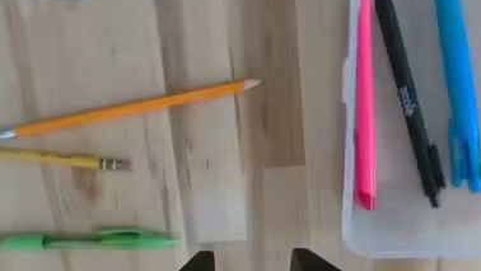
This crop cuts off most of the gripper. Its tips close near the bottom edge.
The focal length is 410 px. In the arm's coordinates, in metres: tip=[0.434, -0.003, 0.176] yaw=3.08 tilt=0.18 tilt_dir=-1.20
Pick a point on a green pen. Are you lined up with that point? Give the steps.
Green pen: at (83, 238)
Going straight down, the gripper lands at: (246, 170)
Offset right in the picture ≈ -0.118 m
Offset up in the picture ≈ -0.052 m
Picture right, in the arm's axes = (cos(yaw), sin(yaw)) = (cos(3.08), sin(3.08)) = (-0.998, 0.062)
Picture up, in the arm's axes = (-sin(yaw), cos(yaw)) = (-0.062, -0.998)
Move = offset right × picture right + offset up × picture up = -0.118 × (-0.998, 0.062) + (-0.052) × (-0.062, -0.998) = (0.121, 0.045) m
Goal = tip + move = (0.434, -0.003) + (0.121, 0.045) = (0.555, 0.042) m
Distance to move = √(0.121² + 0.045²) = 0.129 m
Lined up (within 0.02 m)? 0.129 ≥ 0.02, so no
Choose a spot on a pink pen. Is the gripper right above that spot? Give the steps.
Pink pen: at (365, 93)
Going straight down, the gripper lands at: (246, 170)
Offset right in the picture ≈ 0.077 m
Offset up in the picture ≈ 0.052 m
Picture right, in the arm's axes = (cos(yaw), sin(yaw)) = (cos(3.08), sin(3.08)) = (-0.998, 0.062)
Picture up, in the arm's axes = (-sin(yaw), cos(yaw)) = (-0.062, -0.998)
Move = offset right × picture right + offset up × picture up = 0.077 × (-0.998, 0.062) + 0.052 × (-0.062, -0.998) = (-0.080, -0.047) m
Goal = tip + move = (0.434, -0.003) + (-0.080, -0.047) = (0.354, -0.050) m
Distance to move = √((-0.080)² + (-0.047)²) = 0.093 m
Lined up (within 0.02 m)? 0.093 ≥ 0.02, so no
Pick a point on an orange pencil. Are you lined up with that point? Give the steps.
Orange pencil: at (129, 108)
Going straight down, the gripper lands at: (246, 170)
Offset right in the picture ≈ -0.079 m
Offset up in the picture ≈ 0.041 m
Picture right, in the arm's axes = (cos(yaw), sin(yaw)) = (cos(3.08), sin(3.08)) = (-0.998, 0.062)
Picture up, in the arm's axes = (-sin(yaw), cos(yaw)) = (-0.062, -0.998)
Move = offset right × picture right + offset up × picture up = -0.079 × (-0.998, 0.062) + 0.041 × (-0.062, -0.998) = (0.076, -0.046) m
Goal = tip + move = (0.434, -0.003) + (0.076, -0.046) = (0.510, -0.049) m
Distance to move = √(0.076² + (-0.046)²) = 0.089 m
Lined up (within 0.02 m)? 0.089 ≥ 0.02, so no
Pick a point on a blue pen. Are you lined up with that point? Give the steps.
Blue pen: at (458, 82)
Going straight down, the gripper lands at: (246, 170)
Offset right in the picture ≈ 0.128 m
Offset up in the picture ≈ 0.058 m
Picture right, in the arm's axes = (cos(yaw), sin(yaw)) = (cos(3.08), sin(3.08)) = (-0.998, 0.062)
Picture up, in the arm's axes = (-sin(yaw), cos(yaw)) = (-0.062, -0.998)
Move = offset right × picture right + offset up × picture up = 0.128 × (-0.998, 0.062) + 0.058 × (-0.062, -0.998) = (-0.131, -0.050) m
Goal = tip + move = (0.434, -0.003) + (-0.131, -0.050) = (0.303, -0.053) m
Distance to move = √((-0.131)² + (-0.050)²) = 0.140 m
Lined up (within 0.02 m)? 0.140 ≥ 0.02, so no
